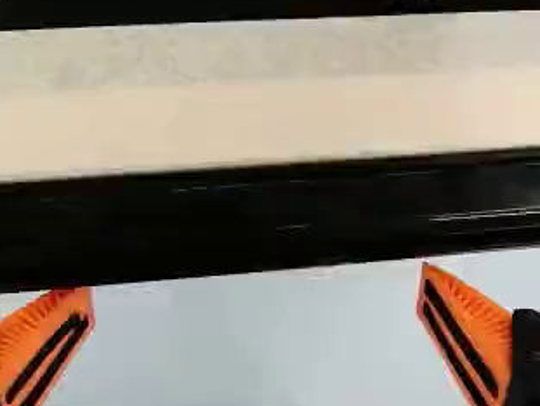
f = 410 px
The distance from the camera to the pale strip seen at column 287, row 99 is 142 mm.
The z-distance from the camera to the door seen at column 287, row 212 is 148 mm.
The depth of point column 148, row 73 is 136 mm.
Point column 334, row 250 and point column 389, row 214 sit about 24 mm from each other.
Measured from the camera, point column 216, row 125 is 139 mm away.
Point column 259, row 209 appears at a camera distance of 147 mm.
